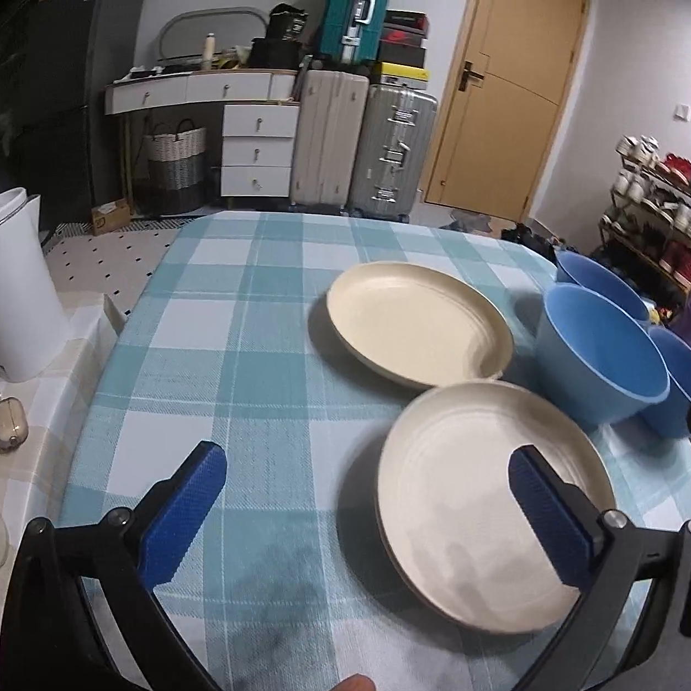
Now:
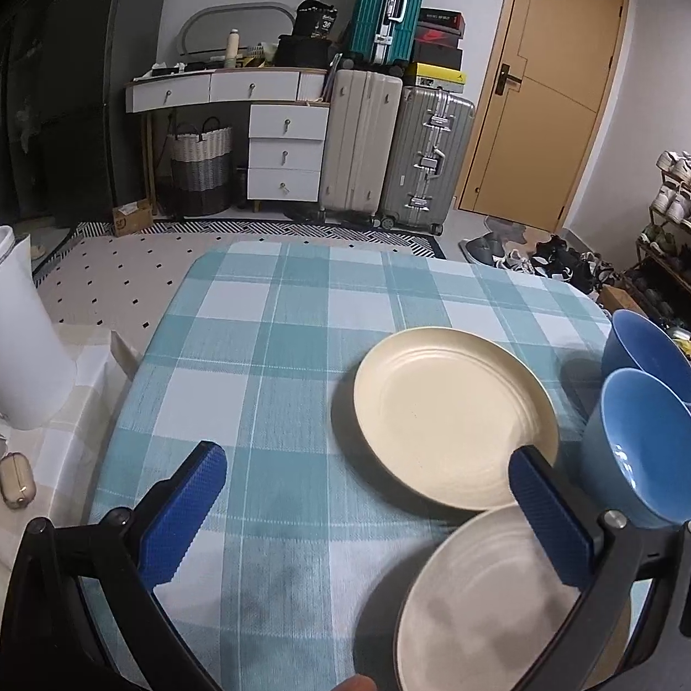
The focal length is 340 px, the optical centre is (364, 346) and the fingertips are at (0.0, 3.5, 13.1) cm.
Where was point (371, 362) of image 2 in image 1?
[340, 286]
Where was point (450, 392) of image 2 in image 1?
[413, 312]
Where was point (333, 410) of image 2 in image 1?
[312, 323]
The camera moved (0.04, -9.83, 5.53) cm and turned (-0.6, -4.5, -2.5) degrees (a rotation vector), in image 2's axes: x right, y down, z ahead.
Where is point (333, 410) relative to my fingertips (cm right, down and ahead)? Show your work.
Same point in image 1: (312, 323)
Lens distortion: small
With the camera's turn undone = (312, 323) rotated by (0.6, 4.5, 2.5) degrees = (340, 318)
Shift in y = 318 − 410 = -92 px
Pixels from centre = 318 − 346 = -28 px
Depth = (focal length × move down − pixels from centre × move ahead) ÷ shift = (340 × (-9.83) − (-28) × 5.53) ÷ (-92) = (-3342.2 − (-154.84)) ÷ (-92) = -3187.36 ÷ (-92) = 34.6 cm
Right of the camera = (x − centre x) × depth ÷ focal length = (333 − 364) × 34.6 ÷ 340 = -3.2 cm
Down from the camera = (y − centre y) × depth ÷ focal length = (410 − 346) × 34.6 ÷ 340 = 6.5 cm
Offset = (right, down, depth) − fingertips = (-3.2, 6.5, 34.6) − (0.0, 3.5, 13.1) = (-3.2, 3.0, 21.5) cm
Between the fingers? no
